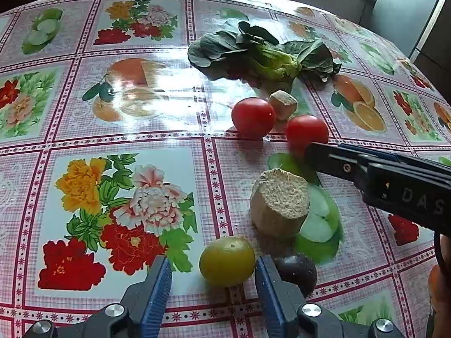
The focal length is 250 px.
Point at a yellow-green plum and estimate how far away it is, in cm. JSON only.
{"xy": [227, 261], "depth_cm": 11.6}
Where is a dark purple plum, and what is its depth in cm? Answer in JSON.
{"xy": [297, 271], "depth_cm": 11.7}
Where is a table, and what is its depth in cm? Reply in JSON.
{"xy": [69, 157], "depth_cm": 15.8}
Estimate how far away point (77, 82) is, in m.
0.197
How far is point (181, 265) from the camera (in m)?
0.132
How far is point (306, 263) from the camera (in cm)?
12.0
